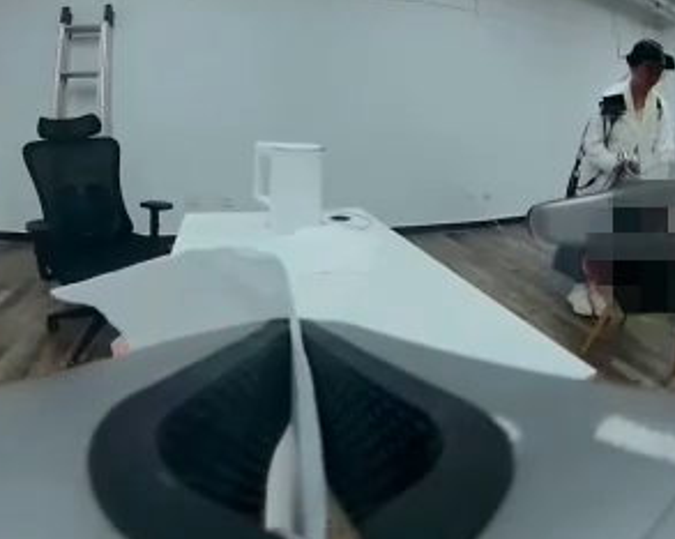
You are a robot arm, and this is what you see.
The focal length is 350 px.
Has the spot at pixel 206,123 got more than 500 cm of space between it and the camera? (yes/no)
No
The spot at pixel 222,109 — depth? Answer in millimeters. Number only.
2083
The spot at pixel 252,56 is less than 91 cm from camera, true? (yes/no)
No
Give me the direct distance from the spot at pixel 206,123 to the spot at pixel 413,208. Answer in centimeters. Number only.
176.5
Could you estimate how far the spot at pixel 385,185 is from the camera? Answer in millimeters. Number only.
2683
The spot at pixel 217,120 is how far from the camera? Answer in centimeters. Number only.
210.9
